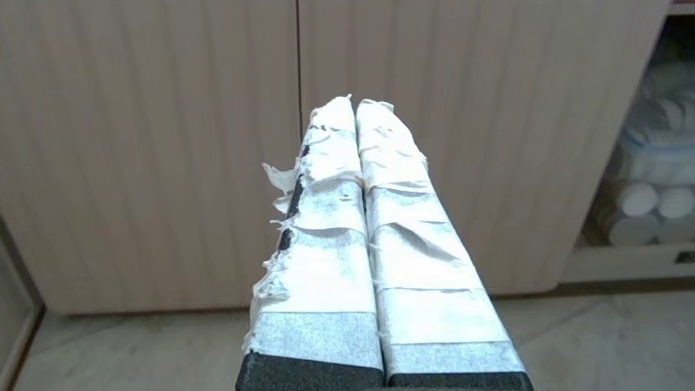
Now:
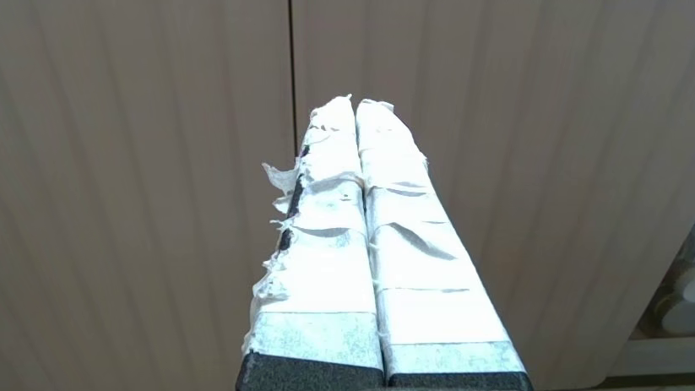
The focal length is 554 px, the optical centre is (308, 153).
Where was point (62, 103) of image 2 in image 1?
[119, 19]
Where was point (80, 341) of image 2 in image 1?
[118, 240]
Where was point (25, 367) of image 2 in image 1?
[70, 267]
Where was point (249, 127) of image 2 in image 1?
[262, 39]
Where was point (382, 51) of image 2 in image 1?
out of view
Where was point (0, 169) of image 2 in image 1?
[66, 76]
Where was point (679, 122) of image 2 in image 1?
[596, 39]
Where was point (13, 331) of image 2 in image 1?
[62, 230]
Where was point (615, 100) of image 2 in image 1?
[544, 19]
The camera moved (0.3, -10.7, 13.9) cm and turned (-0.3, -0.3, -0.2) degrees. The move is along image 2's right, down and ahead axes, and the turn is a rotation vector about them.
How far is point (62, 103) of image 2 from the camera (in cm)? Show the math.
Same point in image 1: (119, 19)
Lens distortion: small
Corrected for the turn = (119, 19) rotated by (0.3, 0.3, 0.2) degrees = (122, 16)
Shift in y = 16 - 103 = -87 px
Pixels from centre = 16 - 153 = -137 px
Depth = (focal length * move down - pixels from centre * move ahead) / shift = (554 * (-10.7) - (-137) * 13.9) / (-87) = (-5927.8 - (-1904.3)) / (-87) = -4023.5 / (-87) = 46.2 cm
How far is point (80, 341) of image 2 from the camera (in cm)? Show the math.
Same point in image 1: (118, 240)
Lens distortion: small
Corrected for the turn = (118, 240) rotated by (0.3, 0.3, 0.2) degrees = (121, 236)
Shift in y = 236 - 341 = -105 px
Pixels from centre = 236 - 153 = 83 px
Depth = (focal length * move down - pixels from centre * move ahead) / shift = (554 * (-10.7) - 83 * 13.9) / (-105) = (-5927.8 - 1153.7) / (-105) = -7081.5 / (-105) = 67.4 cm
